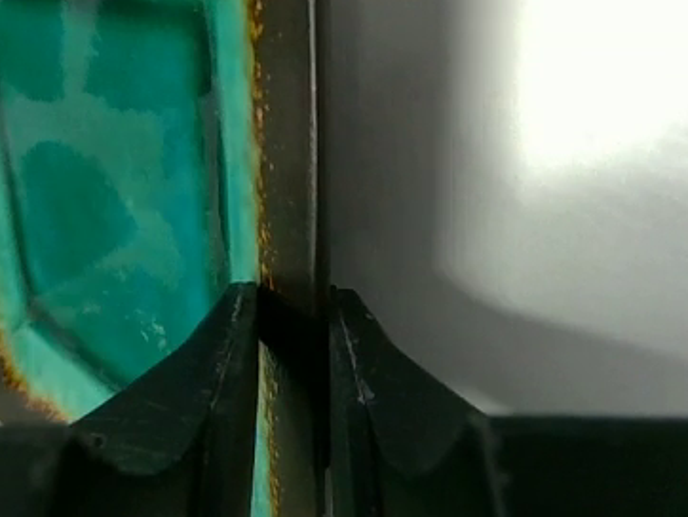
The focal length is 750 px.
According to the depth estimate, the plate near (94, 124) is 18.0 cm from the camera.
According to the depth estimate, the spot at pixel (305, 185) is 12.7 cm from the camera.
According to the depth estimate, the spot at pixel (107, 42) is 16.3 cm from the camera.
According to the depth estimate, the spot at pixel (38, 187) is 21.2 cm from the camera.
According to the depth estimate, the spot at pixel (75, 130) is 18.8 cm from the camera.
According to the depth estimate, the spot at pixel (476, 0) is 12.0 cm from the camera.
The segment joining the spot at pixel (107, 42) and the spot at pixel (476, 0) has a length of 8.6 cm.
